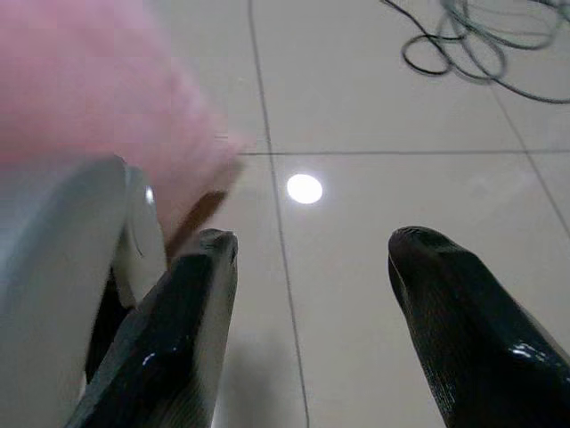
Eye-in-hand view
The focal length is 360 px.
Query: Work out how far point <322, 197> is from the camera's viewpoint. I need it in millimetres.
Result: 640 millimetres
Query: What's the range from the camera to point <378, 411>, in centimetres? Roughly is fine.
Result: 48 centimetres
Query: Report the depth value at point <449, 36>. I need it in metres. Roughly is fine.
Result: 0.93 metres
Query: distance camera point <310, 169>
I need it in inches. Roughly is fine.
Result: 26 inches
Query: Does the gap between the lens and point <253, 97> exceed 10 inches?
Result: Yep
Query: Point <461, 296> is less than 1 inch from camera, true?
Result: Nope
